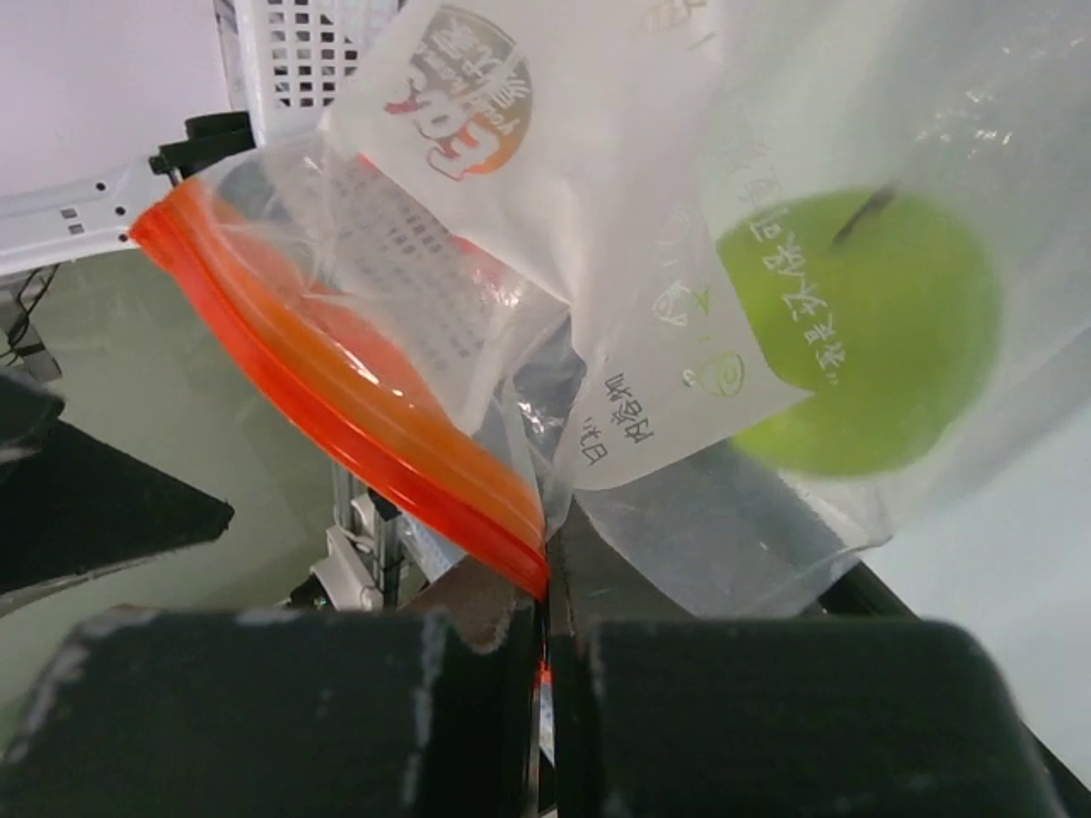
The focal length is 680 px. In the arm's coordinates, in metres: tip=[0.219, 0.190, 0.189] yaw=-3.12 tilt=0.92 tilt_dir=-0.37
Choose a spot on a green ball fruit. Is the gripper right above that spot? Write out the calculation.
Green ball fruit: at (870, 290)
Going straight down, the gripper lands at: (925, 275)
Gap right in the image ≈ -0.017 m
Gap up in the image ≈ -0.012 m
Image right, in the arm's axes = (cos(yaw), sin(yaw)) = (cos(-3.12), sin(-3.12)) = (-1.000, -0.022)
Image up, in the arm's axes = (-sin(yaw), cos(yaw)) = (0.022, -1.000)
Move = gap right × image right + gap up × image up = -0.017 × (-1.000, -0.022) + (-0.012) × (0.022, -1.000) = (0.017, 0.012) m
New position = tip + move = (0.219, 0.190) + (0.017, 0.012) = (0.236, 0.202) m
Distance to move = √(0.017² + 0.012²) = 0.021 m
Lined up (within 0.02 m)? 0.021 ≥ 0.02, so no
